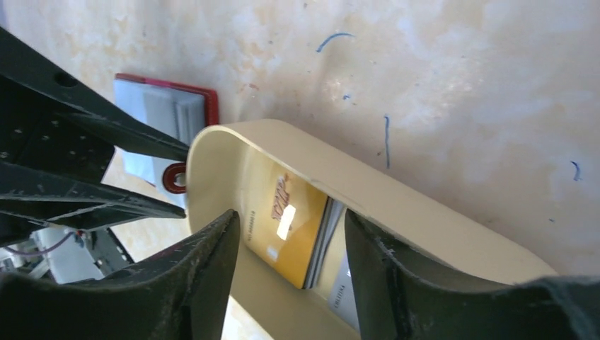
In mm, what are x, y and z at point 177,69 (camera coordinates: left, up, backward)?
(94, 78, -234)

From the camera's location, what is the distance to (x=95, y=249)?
0.53m

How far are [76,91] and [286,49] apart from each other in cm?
11.3

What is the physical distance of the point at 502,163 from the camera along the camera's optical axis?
0.11 meters

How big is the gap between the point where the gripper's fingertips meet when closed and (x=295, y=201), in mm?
21

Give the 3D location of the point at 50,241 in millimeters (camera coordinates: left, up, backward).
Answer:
(558, -154, -676)

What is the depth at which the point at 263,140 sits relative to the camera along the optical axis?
0.14m

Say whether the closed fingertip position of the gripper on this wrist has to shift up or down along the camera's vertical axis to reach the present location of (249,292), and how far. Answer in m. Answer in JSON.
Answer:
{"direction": "down", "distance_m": 0.052}

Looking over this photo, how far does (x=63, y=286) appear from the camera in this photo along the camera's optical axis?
41 mm

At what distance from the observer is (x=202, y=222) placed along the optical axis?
18.9 centimetres

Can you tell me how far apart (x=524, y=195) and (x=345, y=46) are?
0.10 metres

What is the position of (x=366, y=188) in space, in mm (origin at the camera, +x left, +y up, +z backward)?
(-26, -6, -121)

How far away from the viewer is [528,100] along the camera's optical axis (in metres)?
0.10

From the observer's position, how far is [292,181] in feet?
0.55

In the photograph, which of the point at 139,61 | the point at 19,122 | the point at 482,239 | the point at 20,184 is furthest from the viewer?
the point at 139,61

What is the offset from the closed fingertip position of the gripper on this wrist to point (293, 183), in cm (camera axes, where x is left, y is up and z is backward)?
(-0.1, 1.4, -1.8)

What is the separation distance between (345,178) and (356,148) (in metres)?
0.03

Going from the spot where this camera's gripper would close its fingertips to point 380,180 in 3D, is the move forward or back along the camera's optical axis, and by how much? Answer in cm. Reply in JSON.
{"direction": "back", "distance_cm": 1.9}

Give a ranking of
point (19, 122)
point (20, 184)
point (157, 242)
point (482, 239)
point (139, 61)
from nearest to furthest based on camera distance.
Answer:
point (482, 239)
point (20, 184)
point (19, 122)
point (139, 61)
point (157, 242)

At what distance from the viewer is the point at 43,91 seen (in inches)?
5.97

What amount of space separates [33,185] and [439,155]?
7.30 inches

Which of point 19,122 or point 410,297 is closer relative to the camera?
point 410,297

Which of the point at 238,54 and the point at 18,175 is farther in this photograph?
the point at 238,54

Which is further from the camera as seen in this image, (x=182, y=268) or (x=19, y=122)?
(x=19, y=122)

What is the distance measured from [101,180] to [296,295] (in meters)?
0.15

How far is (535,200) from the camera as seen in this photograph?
10.8 centimetres

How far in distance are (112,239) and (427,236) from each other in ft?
1.63
